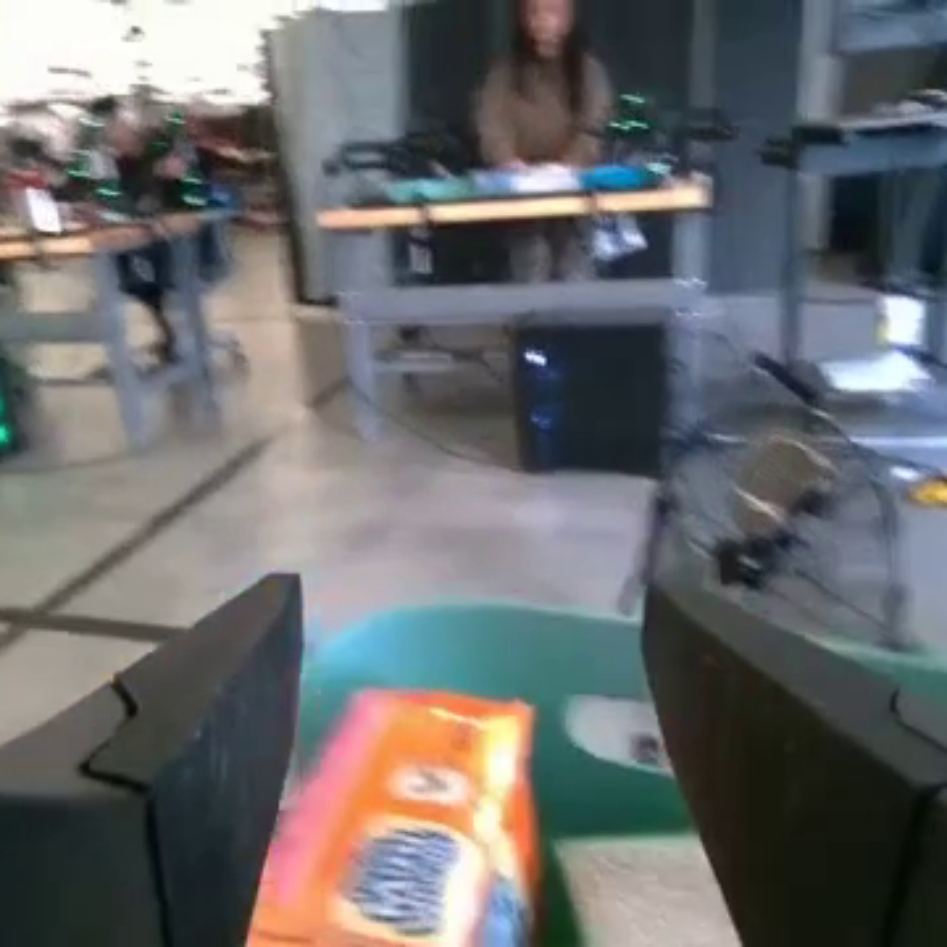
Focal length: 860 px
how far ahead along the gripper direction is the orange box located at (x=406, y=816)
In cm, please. about 2.2 cm
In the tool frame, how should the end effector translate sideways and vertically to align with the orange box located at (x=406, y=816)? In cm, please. left: 1.0 cm and down: 5.4 cm
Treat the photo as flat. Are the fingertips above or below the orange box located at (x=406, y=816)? above
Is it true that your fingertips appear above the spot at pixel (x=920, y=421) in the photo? no
